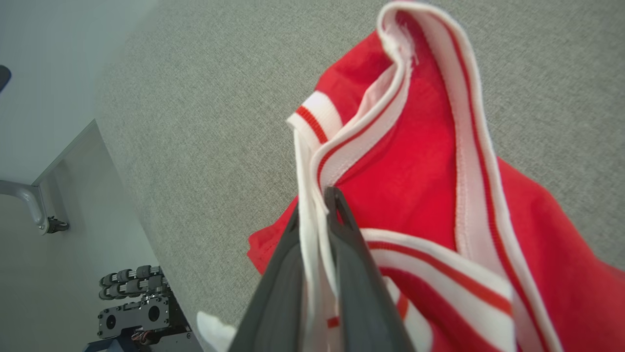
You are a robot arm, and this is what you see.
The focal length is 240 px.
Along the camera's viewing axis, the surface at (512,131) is 115 millimeters out.
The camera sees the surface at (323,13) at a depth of 173 millimeters.
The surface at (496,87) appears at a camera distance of 125 millimeters.
